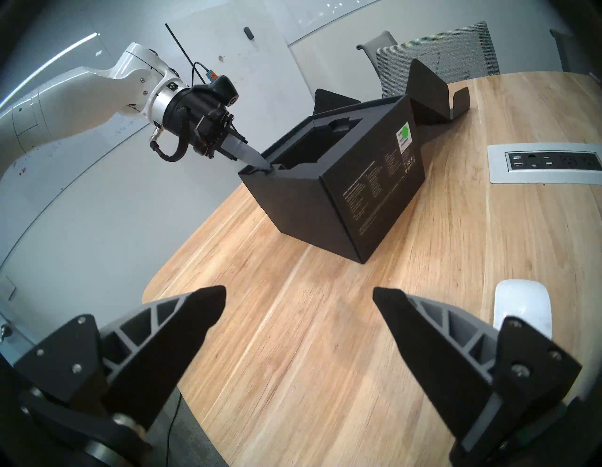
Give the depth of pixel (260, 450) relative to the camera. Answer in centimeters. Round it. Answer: 20 cm
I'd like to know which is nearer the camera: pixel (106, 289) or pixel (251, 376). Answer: pixel (251, 376)
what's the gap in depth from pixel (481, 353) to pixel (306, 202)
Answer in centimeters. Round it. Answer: 25 cm
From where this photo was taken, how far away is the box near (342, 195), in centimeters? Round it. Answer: 27 cm
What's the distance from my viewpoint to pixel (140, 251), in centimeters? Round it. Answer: 168 cm
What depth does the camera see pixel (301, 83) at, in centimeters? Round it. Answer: 246 cm
